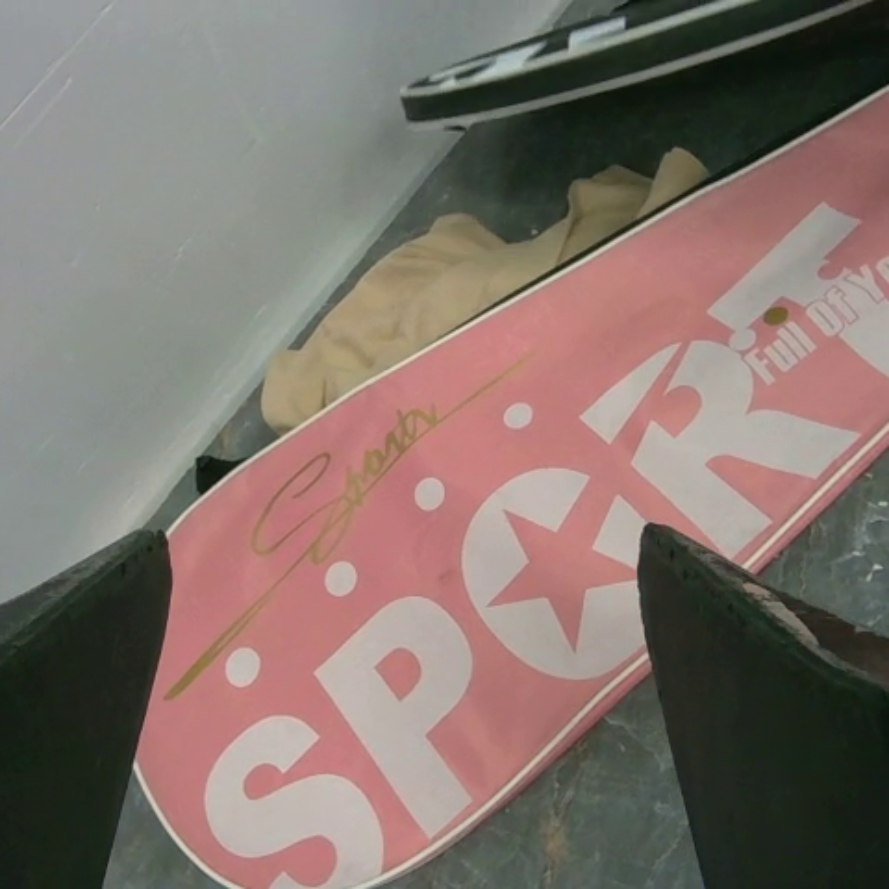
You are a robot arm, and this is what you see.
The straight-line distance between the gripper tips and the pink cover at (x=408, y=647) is 0.268 m.
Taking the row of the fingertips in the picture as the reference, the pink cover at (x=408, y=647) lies below it.
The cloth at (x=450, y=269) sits 0.381 m from the gripper's fingertips.
